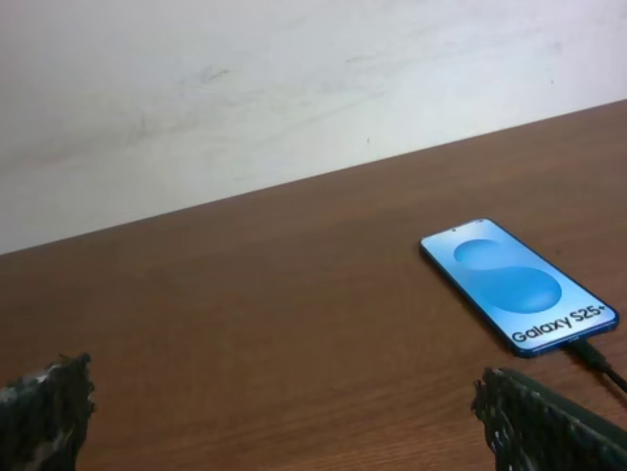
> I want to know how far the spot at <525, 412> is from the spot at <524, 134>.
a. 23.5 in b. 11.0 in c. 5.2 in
a
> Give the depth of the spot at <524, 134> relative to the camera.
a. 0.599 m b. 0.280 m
a
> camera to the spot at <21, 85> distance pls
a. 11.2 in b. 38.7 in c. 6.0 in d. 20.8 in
d
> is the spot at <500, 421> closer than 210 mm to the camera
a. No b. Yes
b
